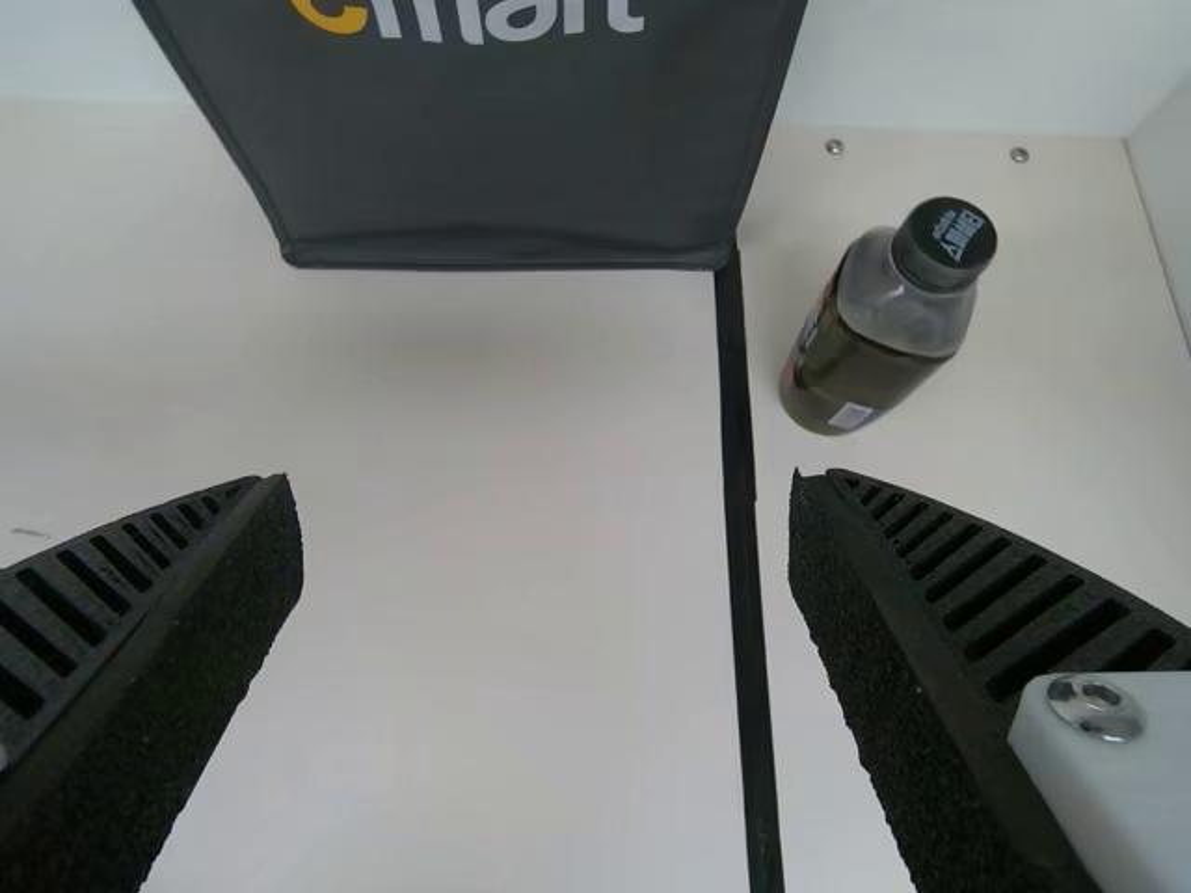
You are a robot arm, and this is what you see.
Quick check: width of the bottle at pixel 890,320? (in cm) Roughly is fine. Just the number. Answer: 7
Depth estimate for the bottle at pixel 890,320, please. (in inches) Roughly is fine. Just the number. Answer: 13
